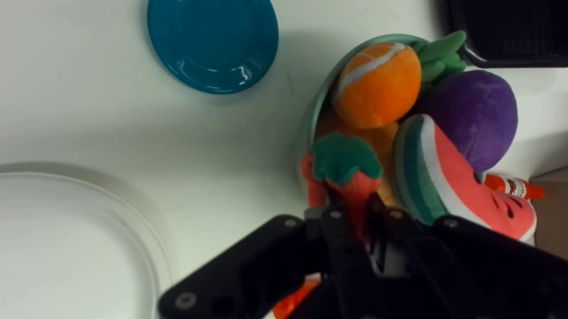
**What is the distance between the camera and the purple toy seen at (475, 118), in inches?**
roughly 8.3in

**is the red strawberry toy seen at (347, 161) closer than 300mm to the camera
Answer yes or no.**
yes

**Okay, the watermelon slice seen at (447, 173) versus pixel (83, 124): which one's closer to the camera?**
the watermelon slice seen at (447, 173)

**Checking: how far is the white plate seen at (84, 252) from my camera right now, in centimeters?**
roughly 21.6cm

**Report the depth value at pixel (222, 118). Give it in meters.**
roughly 0.257m

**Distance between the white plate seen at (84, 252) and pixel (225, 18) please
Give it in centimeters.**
roughly 19.6cm

